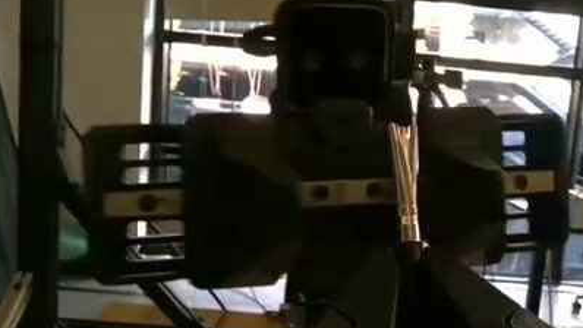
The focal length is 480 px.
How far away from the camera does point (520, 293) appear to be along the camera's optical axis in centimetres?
291.7

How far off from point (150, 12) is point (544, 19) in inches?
107.88

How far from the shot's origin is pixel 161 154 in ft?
0.633

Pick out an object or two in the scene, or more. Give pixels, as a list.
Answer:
- brush (402, 198)

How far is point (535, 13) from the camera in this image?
123.23 inches

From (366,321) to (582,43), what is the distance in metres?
3.759

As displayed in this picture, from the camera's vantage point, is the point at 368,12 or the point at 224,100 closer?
the point at 368,12

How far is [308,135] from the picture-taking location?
19.8 centimetres

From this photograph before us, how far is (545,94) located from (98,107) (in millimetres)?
3094

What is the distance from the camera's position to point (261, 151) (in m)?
0.177

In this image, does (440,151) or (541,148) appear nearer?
(440,151)

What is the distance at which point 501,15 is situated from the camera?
10.414 feet

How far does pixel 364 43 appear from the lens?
0.202 m

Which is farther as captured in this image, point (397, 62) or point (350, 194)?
point (397, 62)

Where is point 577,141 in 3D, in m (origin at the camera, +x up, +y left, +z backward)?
(0.170, -2.066, -3.155)

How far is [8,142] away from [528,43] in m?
3.388

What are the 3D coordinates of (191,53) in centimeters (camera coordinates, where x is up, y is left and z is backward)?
(78.8, 69.5, -358.6)

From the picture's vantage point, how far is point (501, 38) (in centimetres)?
319.3
